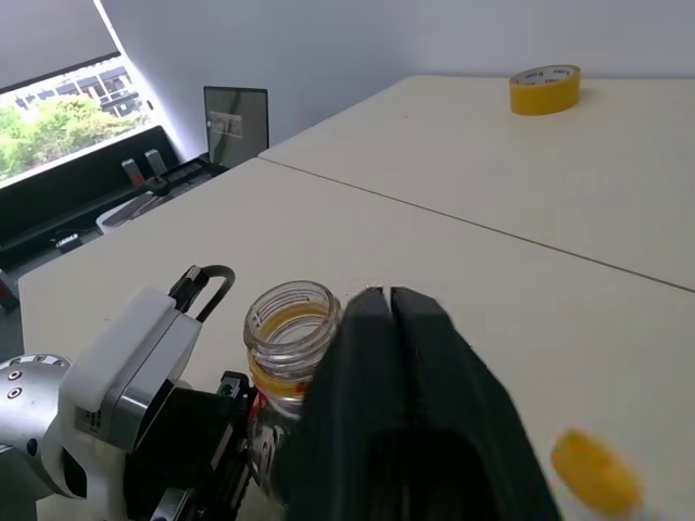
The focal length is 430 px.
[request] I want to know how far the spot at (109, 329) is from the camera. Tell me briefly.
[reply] Looks like 14.5 cm.
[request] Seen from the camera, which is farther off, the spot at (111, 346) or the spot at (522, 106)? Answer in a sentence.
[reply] The spot at (522, 106) is further.
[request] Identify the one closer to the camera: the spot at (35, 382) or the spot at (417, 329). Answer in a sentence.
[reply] I'd say the spot at (417, 329).
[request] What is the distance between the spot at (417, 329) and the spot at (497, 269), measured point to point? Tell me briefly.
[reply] 28.5 cm or so.
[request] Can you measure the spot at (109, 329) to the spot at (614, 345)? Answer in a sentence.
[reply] It comes to 26.8 cm.
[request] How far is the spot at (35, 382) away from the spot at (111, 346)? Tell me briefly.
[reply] Estimated: 9.8 cm.
